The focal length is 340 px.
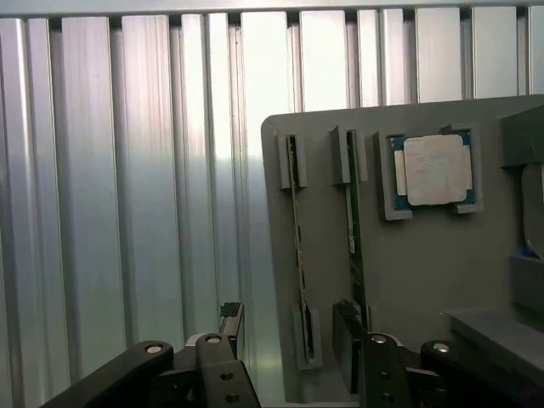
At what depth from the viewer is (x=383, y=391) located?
0.077 metres

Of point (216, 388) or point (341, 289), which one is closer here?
point (216, 388)

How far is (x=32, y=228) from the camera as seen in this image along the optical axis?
22.4cm

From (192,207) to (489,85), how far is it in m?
0.221

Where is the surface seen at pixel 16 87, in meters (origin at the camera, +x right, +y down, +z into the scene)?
(-0.171, -0.081, 0.222)

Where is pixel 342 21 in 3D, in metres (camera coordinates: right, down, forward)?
(0.049, -0.128, 0.228)

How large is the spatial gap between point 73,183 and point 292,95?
160 millimetres

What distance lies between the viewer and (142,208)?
0.225m

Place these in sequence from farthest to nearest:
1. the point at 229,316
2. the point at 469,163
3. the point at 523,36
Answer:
the point at 523,36, the point at 469,163, the point at 229,316

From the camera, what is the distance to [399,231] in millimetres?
222

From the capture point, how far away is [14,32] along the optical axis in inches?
8.73

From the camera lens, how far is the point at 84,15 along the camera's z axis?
8.82 inches

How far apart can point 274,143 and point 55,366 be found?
212 millimetres

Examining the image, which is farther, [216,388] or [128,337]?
[128,337]

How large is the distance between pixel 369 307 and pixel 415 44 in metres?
0.181

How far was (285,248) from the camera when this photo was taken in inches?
8.69

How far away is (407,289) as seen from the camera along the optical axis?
0.223 m

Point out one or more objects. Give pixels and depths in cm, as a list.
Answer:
- ram (297, 247): 21.0 cm
- square silver processor chip (436, 170): 20.9 cm
- grey holder tray (426, 272): 22.4 cm
